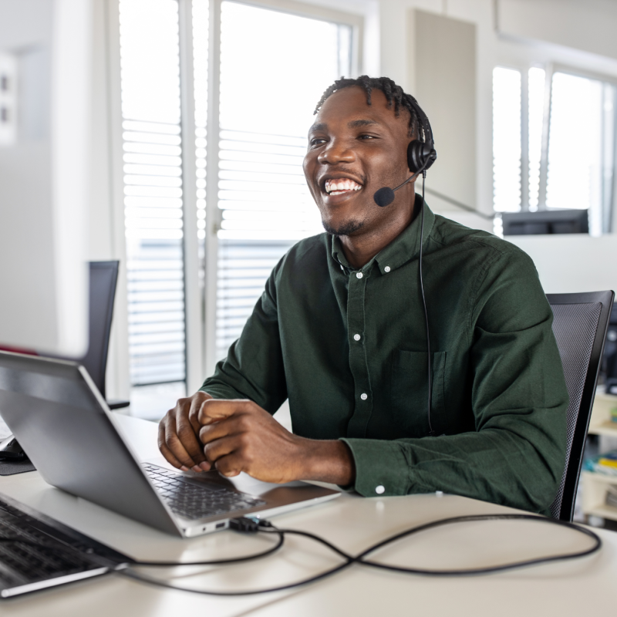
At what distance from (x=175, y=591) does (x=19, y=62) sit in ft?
1.52

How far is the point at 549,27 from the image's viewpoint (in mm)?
4664

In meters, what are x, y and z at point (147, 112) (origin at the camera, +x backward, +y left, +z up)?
(-3.23, 0.74, 0.91)

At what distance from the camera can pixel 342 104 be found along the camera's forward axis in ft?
4.61

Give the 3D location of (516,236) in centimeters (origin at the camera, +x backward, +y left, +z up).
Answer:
(-311, -93, 32)

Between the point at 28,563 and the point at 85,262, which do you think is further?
the point at 28,563

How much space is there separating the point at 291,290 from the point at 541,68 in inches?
168

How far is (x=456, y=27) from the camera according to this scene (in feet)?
13.5

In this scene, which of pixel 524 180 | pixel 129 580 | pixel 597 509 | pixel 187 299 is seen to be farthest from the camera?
pixel 524 180

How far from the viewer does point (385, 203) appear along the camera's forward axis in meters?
1.37

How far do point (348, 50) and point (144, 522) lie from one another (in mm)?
3650

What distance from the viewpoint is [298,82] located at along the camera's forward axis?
3.75 m

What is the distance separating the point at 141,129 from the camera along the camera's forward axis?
321cm

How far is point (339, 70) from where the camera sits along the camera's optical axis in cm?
396

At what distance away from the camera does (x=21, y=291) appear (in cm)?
39

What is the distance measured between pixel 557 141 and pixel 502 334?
14.9 ft

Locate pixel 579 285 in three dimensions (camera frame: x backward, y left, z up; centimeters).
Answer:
(-290, -113, 9)

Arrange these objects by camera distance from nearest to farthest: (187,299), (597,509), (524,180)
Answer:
(597,509)
(187,299)
(524,180)

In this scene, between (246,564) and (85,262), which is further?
(246,564)

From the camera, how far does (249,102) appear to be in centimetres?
358

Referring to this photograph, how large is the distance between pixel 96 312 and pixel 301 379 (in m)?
0.64

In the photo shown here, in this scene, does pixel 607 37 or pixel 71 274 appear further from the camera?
pixel 607 37

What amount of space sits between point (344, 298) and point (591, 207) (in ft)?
15.8
